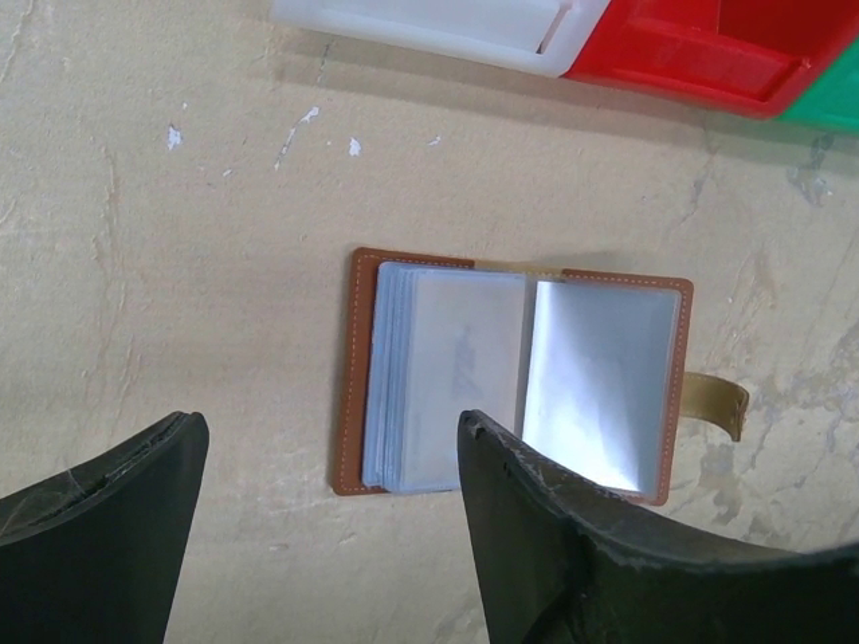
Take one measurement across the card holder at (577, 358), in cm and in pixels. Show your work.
Real span ~ 18.1 cm
Edges: (343, 370), (744, 408)
Span in pixels = sqrt((744 - 343)**2 + (408 - 370)**2) = 403 px
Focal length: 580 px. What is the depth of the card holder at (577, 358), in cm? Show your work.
Distance = focal length * real span / span in pixels = 580 * 18.1 / 403 = 26.0 cm
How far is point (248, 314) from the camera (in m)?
0.23
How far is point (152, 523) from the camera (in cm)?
11.0
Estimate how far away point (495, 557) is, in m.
0.11
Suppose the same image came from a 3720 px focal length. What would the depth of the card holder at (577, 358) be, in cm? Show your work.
Distance = focal length * real span / span in pixels = 3720 * 18.1 / 403 = 167.1 cm
